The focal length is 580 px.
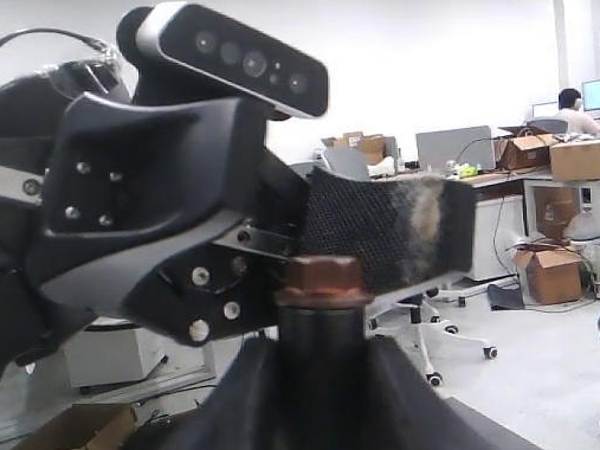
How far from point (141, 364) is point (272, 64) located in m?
2.822

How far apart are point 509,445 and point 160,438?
4.719ft

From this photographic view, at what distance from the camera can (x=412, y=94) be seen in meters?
4.514

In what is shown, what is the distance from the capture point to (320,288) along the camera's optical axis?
0.110 metres

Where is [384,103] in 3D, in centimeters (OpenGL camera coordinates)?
(65.2, 94.0, -446.6)

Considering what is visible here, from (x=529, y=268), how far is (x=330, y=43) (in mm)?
2201

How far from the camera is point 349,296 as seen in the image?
11.0cm

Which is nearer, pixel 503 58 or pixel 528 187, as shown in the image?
pixel 528 187

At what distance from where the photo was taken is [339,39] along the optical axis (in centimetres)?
428.6

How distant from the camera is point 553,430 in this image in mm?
1937

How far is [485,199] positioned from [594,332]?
3.434 ft

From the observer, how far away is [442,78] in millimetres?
4563

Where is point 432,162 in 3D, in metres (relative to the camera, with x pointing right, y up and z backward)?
(0.860, 0.403, -3.731)

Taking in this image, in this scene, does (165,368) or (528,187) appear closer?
(165,368)

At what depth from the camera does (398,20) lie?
14.439ft

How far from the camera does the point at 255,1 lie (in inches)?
160.15

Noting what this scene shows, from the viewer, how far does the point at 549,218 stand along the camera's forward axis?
3.451 m

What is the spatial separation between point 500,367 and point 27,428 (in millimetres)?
2047

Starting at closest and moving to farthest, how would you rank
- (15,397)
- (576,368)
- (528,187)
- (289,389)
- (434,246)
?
(289,389) → (434,246) → (576,368) → (15,397) → (528,187)

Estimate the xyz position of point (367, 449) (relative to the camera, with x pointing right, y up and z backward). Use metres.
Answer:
(0.013, -0.042, -0.109)

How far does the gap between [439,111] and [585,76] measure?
133.1 cm

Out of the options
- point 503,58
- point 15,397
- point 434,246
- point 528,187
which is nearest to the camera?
point 434,246

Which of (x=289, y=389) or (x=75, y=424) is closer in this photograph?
(x=289, y=389)
